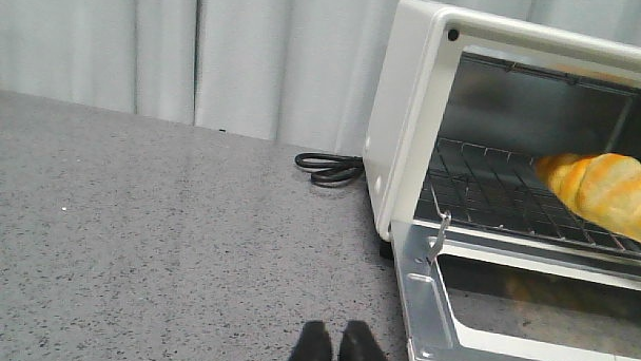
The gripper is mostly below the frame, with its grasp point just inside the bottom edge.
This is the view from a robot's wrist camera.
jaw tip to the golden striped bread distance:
346 mm
